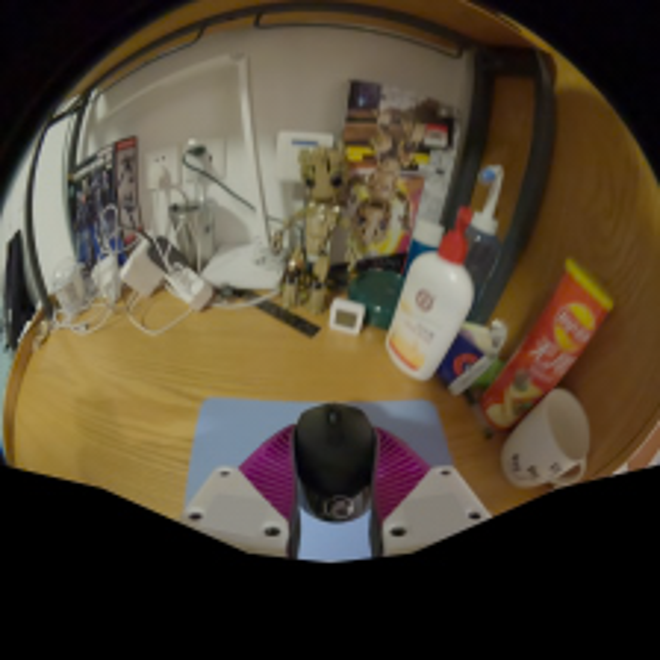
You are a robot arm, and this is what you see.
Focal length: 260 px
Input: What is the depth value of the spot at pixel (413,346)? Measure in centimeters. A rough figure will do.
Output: 28 centimeters
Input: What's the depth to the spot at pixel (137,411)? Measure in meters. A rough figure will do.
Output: 0.22 meters
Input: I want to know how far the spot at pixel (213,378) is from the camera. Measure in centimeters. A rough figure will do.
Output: 28 centimeters
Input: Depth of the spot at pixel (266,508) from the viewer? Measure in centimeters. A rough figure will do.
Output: 7 centimeters
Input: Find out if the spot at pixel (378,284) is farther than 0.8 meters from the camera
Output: No
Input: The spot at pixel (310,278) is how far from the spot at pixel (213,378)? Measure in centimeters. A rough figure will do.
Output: 19 centimeters
